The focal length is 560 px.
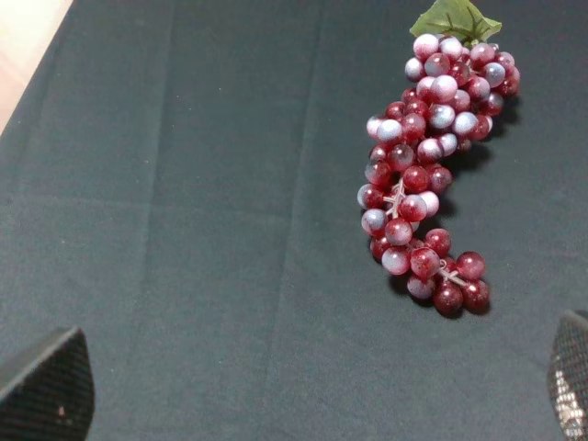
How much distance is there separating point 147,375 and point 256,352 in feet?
0.230

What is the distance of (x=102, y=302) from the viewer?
0.378 metres

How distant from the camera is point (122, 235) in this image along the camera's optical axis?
1.330 feet

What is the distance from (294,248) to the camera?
1.333 ft

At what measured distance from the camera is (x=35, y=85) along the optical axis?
0.474m

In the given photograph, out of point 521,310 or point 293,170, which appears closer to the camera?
point 521,310

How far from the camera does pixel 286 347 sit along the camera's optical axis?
1.208ft

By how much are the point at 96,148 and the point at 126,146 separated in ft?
0.076

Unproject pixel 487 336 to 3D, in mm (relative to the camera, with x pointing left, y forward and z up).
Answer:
(-131, 379, -80)

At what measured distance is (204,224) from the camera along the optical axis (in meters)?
0.413

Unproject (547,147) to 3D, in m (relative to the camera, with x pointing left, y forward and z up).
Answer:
(-0.209, 0.465, 0.058)

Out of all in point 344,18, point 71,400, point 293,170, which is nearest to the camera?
point 71,400

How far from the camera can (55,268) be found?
1.279 feet

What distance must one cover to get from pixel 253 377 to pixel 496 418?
0.154 meters

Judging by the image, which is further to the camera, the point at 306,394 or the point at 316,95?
the point at 316,95

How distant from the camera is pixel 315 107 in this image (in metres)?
0.478

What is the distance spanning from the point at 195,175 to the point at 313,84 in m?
0.138

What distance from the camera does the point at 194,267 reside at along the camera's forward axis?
39.5 cm

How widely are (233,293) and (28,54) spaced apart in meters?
0.307

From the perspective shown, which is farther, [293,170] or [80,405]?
[293,170]

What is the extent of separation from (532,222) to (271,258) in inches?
7.89

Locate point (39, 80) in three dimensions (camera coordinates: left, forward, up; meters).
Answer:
(0.215, 0.477, 0.116)

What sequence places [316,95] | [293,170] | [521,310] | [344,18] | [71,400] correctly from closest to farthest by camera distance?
[71,400] → [521,310] → [293,170] → [316,95] → [344,18]
